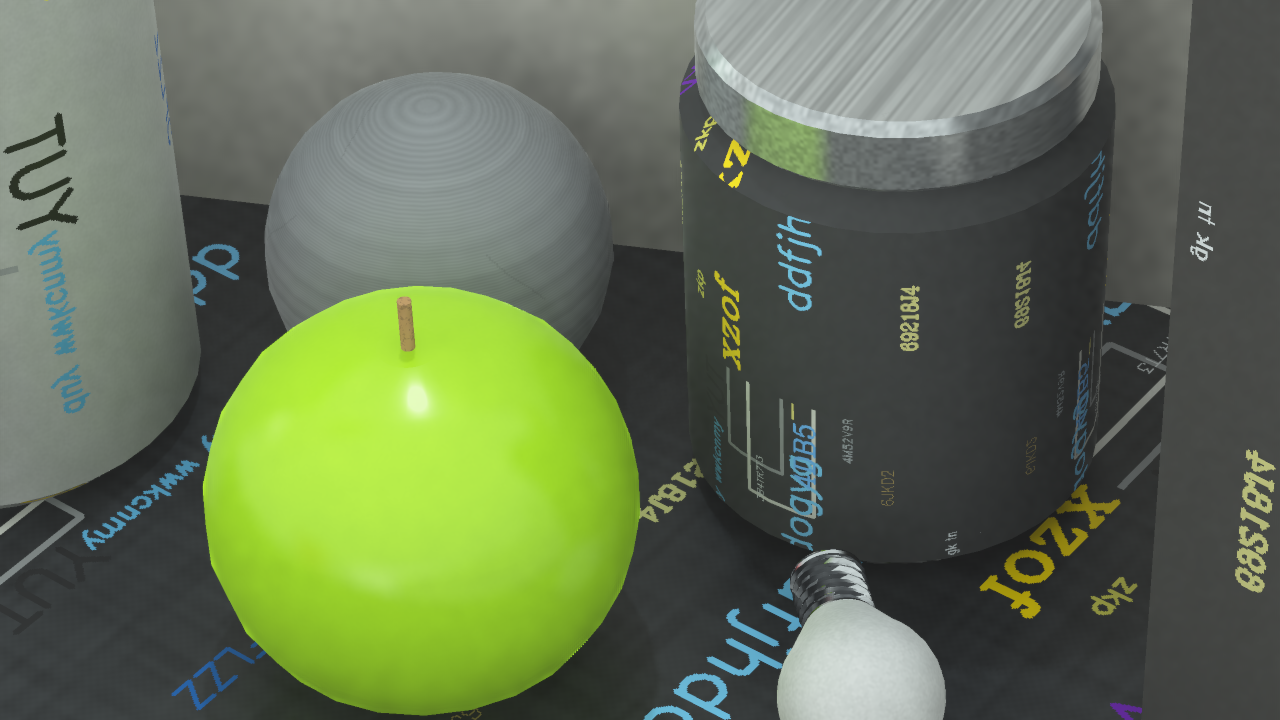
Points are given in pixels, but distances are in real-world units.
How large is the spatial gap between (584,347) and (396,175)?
0.244 feet

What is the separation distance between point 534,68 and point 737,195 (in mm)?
109

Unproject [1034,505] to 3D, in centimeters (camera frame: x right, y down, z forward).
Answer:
(7.3, 2.7, 72.6)

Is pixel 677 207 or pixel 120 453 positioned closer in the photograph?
pixel 120 453

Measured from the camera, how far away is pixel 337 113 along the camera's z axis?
2.436 feet

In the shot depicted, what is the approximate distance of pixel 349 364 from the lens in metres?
0.67

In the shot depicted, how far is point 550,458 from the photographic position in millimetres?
668

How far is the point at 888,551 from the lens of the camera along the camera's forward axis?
72.2 cm

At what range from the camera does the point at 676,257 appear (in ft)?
2.64

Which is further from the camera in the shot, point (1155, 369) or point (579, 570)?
point (1155, 369)

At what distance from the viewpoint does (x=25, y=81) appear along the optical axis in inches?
27.06

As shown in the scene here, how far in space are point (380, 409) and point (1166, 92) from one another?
0.18 m

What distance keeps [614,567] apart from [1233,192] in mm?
137

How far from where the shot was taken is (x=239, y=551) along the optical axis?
2.214 feet

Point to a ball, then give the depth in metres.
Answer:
(441, 203), 0.722 metres

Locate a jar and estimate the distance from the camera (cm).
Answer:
[895, 265], 67.8 cm

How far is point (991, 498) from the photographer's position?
71.8 centimetres

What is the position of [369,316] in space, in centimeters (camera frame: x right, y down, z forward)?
(-4.7, -0.8, 68.3)

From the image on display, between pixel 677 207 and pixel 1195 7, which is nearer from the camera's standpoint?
pixel 1195 7
